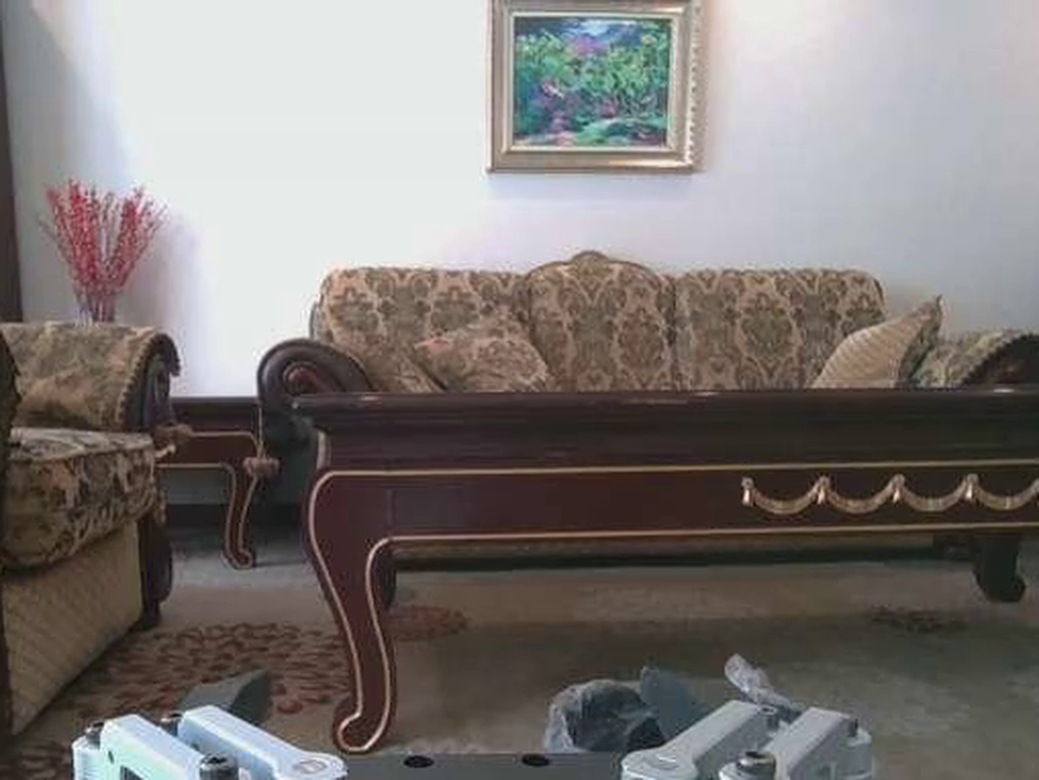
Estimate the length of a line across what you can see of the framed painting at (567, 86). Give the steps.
Physical span: about 79.7 cm
Edge pixels: (490, 86), (701, 86)
Apparent span = 701 - 490 = 211 px
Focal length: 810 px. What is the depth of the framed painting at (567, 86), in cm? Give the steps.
Distance from the camera = focal length * physical span / apparent span = 810 * 79.7 / 211 = 306.0 cm
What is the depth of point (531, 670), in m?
1.49
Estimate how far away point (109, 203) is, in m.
2.97
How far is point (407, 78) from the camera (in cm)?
299.3
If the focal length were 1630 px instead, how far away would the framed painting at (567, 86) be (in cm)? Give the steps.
Distance from the camera = focal length * physical span / apparent span = 1630 * 79.7 / 211 = 615.7 cm
